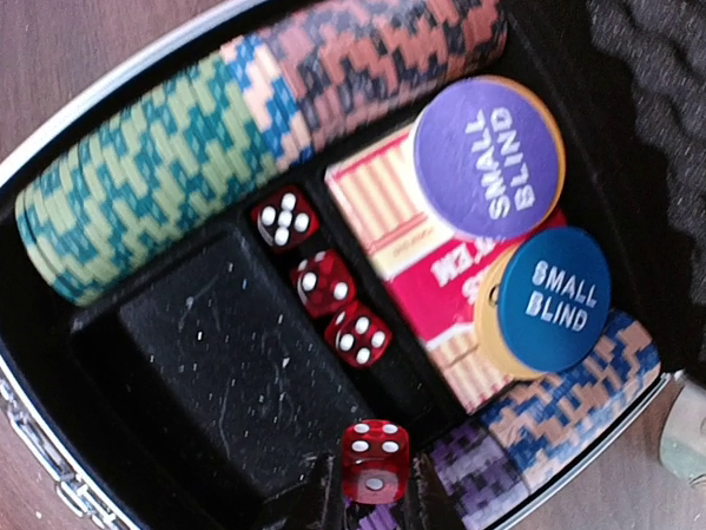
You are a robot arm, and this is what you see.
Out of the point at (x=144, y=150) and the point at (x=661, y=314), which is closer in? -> The point at (x=144, y=150) is nearer.
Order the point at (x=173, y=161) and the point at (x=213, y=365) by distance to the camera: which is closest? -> Closer: the point at (x=173, y=161)
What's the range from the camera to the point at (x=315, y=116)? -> Close to 0.093 m.
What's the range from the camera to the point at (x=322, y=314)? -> About 0.121 m.
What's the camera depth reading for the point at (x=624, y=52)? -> 0.093 m, roughly.
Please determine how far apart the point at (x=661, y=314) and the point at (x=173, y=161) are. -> About 0.170 m.
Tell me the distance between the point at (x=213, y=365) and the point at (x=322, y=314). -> roughly 0.044 m
